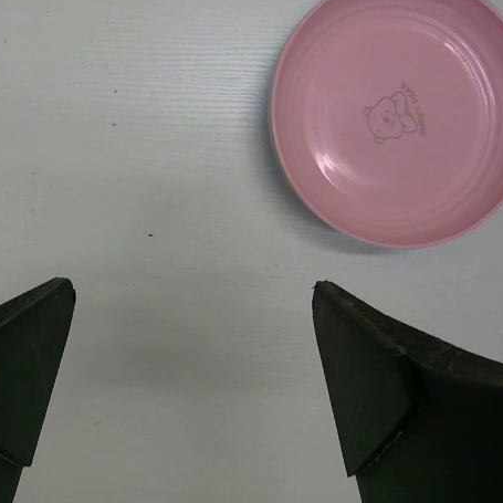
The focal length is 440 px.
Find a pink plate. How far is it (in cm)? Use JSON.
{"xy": [402, 113], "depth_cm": 34.1}
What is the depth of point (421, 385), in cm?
7.4
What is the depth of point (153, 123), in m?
0.36
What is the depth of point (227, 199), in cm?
36.4
